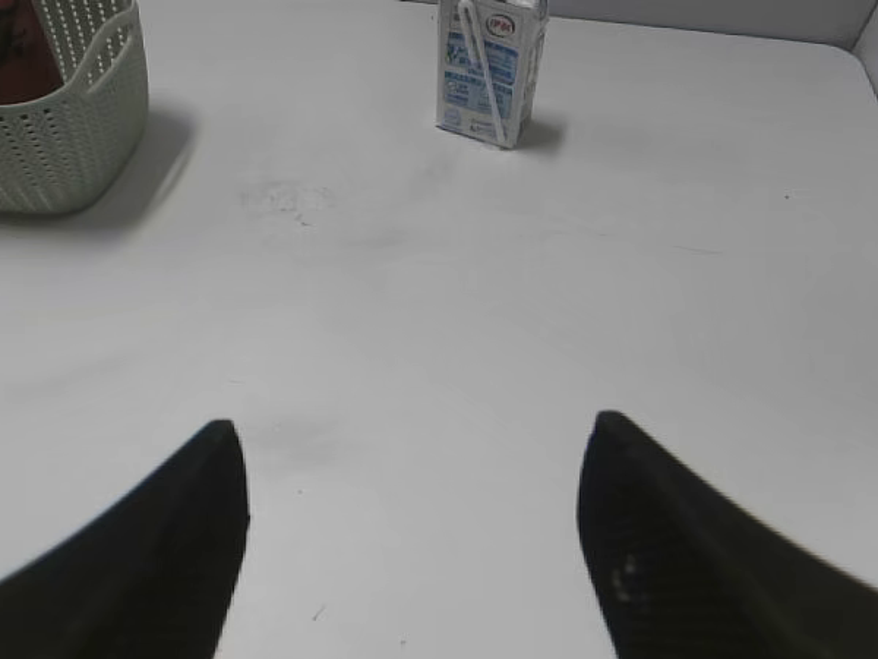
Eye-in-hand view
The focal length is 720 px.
Would the jaws have to travel up or down in the wrist-cam image to be aimed directly at the carton @ <511, 25>? Tell me briefly. Up.
gripper has to go right for the carton @ <511, 25>? Answer yes or no. yes
Give the straight-line distance between the basket @ <43, 157> and the tool tip. (in centimetres) No need to be exact. Tell me briefly. 39cm.
Is the carton @ <511, 25> still farther away than 20cm along the line the tool tip is pointing? Answer yes or no. yes
